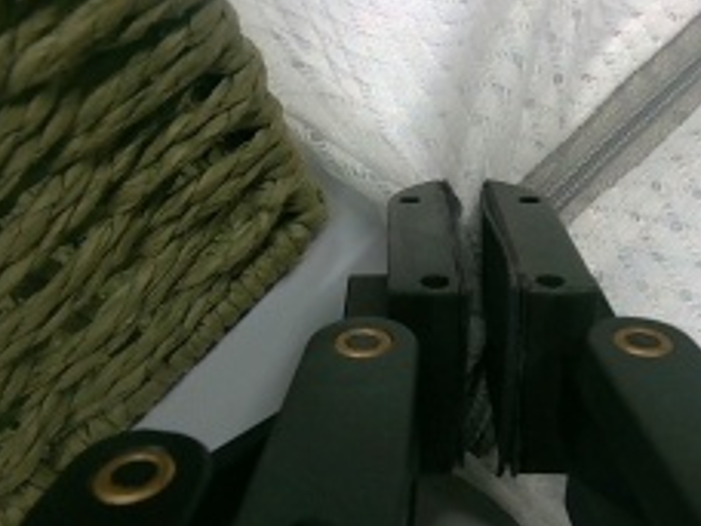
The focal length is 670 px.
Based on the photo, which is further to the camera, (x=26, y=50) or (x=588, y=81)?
(x=588, y=81)

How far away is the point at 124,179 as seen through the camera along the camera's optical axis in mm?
81

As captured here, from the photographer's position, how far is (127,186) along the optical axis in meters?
0.081

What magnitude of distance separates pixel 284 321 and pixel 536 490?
5.0cm

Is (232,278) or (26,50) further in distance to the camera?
(232,278)

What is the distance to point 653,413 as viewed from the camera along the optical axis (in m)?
0.057

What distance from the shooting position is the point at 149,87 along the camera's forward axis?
0.240 feet

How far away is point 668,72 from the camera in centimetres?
11.6

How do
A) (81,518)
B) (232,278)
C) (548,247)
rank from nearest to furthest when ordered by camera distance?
(81,518) → (548,247) → (232,278)

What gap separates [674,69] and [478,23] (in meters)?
0.037

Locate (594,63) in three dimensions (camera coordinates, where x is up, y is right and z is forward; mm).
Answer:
(37, 45, 118)

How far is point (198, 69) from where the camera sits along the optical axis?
7.6 cm

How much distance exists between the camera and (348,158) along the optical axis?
0.116 metres

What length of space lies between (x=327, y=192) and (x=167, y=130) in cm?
3.9

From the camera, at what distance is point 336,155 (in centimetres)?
11.7

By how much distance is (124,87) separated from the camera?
2.82 inches

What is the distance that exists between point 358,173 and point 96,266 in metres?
0.046

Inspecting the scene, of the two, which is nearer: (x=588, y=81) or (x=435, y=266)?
(x=435, y=266)

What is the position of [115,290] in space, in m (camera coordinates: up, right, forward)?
(-0.004, -0.031, 0.092)

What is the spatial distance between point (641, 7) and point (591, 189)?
4.2 cm

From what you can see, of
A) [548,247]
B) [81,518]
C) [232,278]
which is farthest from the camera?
[232,278]

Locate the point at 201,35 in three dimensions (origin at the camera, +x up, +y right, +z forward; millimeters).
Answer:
(24, -15, 72)

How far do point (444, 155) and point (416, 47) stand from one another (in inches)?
1.02
